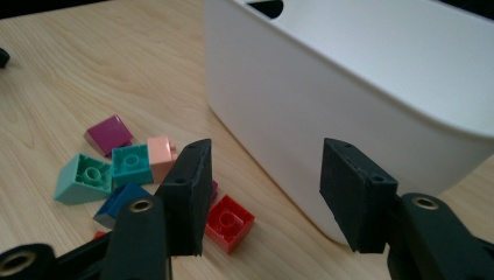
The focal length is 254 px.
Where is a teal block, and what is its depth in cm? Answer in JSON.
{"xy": [84, 177], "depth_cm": 21.1}
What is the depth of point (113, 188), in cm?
22.7
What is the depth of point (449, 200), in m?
0.26
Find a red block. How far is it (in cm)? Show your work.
Location: (230, 223)
Endpoints: (213, 240), (241, 205)
Apparent size = √((241 − 213)² + (240 − 205)²) = 45 px
Real size ≈ 3.4 cm
Depth = focal length × real size / apparent size = 254 × 3.4 / 45 = 19.2 cm
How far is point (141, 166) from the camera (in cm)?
23.1
